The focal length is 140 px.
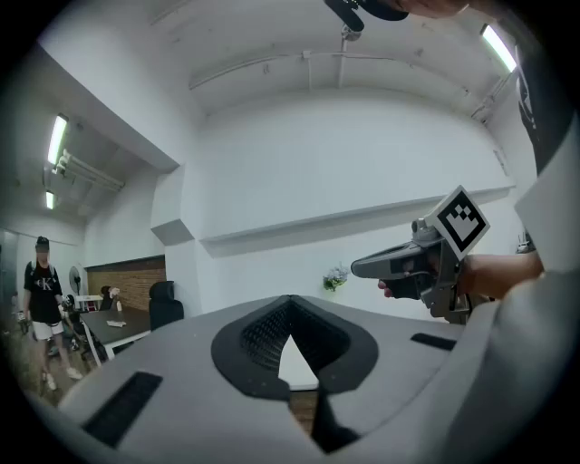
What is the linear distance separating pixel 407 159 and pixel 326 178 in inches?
29.50

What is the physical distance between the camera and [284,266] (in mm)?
1011

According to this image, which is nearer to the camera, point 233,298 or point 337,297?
point 337,297

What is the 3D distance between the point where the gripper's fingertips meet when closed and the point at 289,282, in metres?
0.937

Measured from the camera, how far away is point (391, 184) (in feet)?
2.741

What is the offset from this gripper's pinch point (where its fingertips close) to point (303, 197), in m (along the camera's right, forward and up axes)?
(0.082, 0.804, 0.277)

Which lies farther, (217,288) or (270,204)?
(217,288)

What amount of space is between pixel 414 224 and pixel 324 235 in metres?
0.838

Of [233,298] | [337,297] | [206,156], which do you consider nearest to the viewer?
[337,297]

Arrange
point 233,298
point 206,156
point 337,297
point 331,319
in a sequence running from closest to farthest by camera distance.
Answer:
point 331,319 → point 337,297 → point 233,298 → point 206,156

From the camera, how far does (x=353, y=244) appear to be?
0.964 m

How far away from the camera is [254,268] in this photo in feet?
3.419

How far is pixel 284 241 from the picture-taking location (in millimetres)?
1047

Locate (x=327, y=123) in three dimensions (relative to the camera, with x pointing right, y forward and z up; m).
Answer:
(0.335, 1.014, 0.945)

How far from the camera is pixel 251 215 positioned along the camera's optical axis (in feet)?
3.106

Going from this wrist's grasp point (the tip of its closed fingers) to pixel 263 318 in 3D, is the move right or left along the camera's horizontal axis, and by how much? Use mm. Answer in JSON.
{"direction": "left", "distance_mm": 24}

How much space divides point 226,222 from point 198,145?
1050 mm

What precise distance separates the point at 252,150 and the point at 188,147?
688mm

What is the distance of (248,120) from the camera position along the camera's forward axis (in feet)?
3.831

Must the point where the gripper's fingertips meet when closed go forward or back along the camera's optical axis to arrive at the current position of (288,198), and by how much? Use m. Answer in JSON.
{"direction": "forward", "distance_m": 0.819}

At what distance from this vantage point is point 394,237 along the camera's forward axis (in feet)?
3.018

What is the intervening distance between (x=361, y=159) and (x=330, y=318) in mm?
1142

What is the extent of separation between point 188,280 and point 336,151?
154.0 cm

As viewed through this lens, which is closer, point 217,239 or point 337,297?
point 337,297

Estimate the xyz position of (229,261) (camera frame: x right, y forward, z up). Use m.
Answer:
(-0.507, 1.084, -0.267)

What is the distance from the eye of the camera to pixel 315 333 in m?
0.075

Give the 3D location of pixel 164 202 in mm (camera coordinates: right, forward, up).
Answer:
(-1053, 901, 230)
